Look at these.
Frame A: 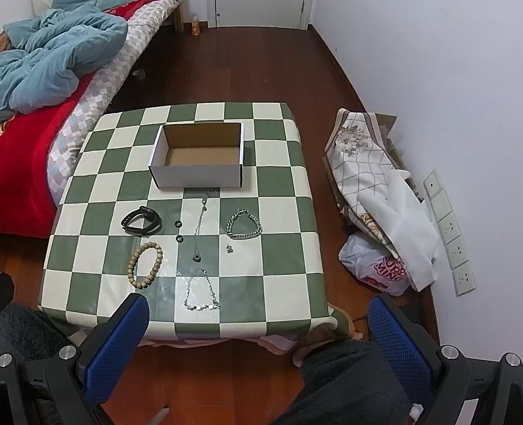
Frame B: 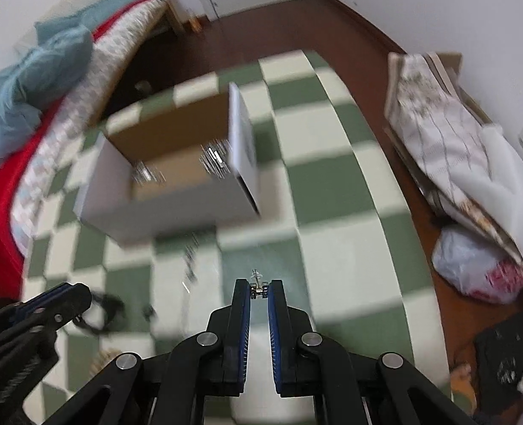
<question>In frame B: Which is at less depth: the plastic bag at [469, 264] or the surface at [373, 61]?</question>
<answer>The plastic bag at [469, 264]</answer>
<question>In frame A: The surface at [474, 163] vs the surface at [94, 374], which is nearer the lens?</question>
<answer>The surface at [94, 374]</answer>
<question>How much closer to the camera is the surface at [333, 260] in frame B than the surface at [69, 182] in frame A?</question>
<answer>30.0cm</answer>
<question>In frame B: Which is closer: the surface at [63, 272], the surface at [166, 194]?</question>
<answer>The surface at [166, 194]</answer>
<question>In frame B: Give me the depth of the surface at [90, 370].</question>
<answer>20.8cm</answer>
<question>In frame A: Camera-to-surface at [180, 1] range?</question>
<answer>146.4cm</answer>
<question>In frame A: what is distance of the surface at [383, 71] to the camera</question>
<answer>105.3cm</answer>
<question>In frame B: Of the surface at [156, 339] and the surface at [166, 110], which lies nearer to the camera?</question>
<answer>The surface at [156, 339]</answer>
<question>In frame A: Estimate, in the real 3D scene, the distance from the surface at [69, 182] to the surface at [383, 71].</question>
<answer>134.8cm</answer>
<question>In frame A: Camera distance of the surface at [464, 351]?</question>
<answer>56.6cm</answer>
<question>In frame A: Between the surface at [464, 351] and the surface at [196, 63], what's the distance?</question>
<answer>213.9cm</answer>
